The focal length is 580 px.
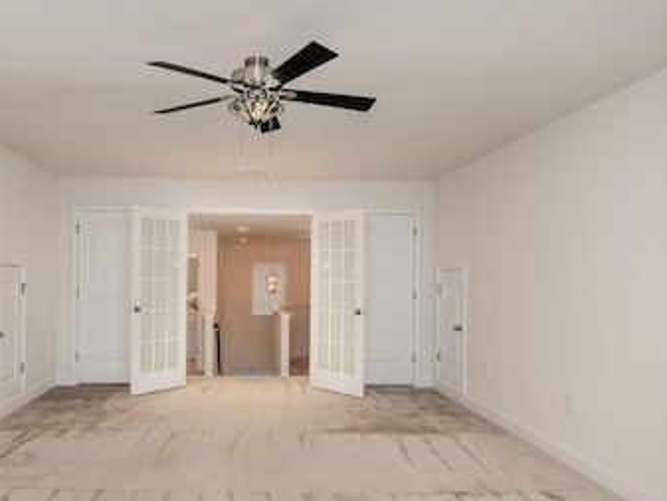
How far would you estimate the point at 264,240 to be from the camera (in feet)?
44.2

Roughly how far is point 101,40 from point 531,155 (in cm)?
342

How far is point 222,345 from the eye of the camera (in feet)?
45.4

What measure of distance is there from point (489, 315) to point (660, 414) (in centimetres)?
221

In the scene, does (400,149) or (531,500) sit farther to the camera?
(400,149)

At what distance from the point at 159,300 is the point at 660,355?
4.63 metres

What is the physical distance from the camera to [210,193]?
6634 mm

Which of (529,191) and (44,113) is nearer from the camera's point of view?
(44,113)

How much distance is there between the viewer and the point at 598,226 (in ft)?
13.1

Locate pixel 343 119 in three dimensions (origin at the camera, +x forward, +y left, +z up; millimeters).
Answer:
(4263, -44, 931)

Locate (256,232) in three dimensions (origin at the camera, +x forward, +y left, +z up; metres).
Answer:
(11.26, 1.56, 0.34)

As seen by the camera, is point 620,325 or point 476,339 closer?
point 620,325

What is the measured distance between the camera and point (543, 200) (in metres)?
4.68

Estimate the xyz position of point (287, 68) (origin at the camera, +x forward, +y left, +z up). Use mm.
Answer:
(2542, 212, 784)

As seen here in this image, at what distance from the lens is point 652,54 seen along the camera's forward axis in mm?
3248

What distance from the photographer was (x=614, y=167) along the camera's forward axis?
152 inches

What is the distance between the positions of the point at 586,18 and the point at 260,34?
1.44 meters

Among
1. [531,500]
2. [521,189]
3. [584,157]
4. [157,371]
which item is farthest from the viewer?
[157,371]

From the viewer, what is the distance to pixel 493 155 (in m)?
5.56

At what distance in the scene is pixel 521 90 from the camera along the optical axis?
377 cm

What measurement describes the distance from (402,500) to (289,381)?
145 inches

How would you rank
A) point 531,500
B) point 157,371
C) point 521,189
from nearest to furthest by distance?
point 531,500 → point 521,189 → point 157,371

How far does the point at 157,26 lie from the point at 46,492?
8.64 ft
